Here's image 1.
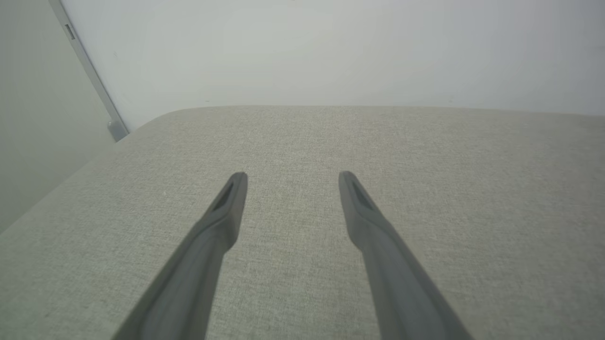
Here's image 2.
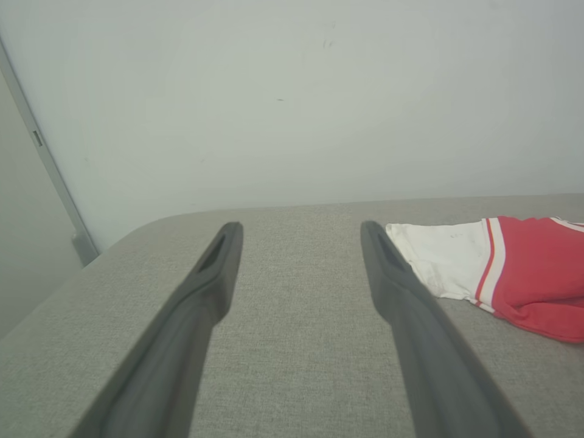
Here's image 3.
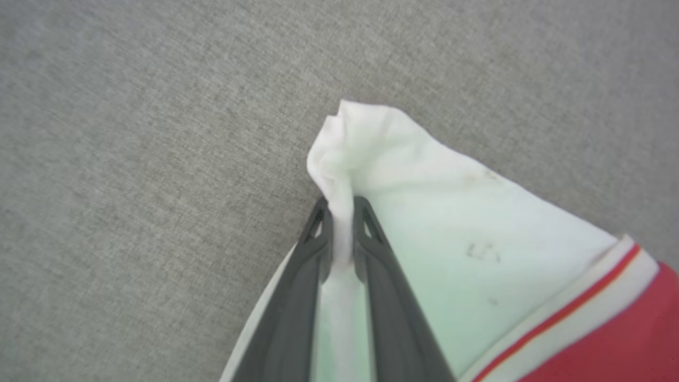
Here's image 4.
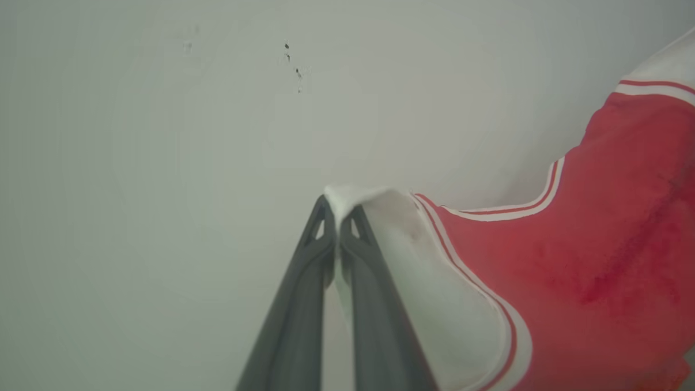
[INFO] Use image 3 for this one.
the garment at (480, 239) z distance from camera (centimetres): 10.6
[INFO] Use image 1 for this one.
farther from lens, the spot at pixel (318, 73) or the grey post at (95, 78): grey post at (95, 78)
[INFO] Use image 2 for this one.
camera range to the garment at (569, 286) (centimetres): 22.3
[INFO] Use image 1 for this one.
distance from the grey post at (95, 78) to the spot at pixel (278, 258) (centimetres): 83.7
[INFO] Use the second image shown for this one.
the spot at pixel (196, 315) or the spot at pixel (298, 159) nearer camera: spot at pixel (196, 315)
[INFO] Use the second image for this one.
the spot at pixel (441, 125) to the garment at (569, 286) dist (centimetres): 45.2
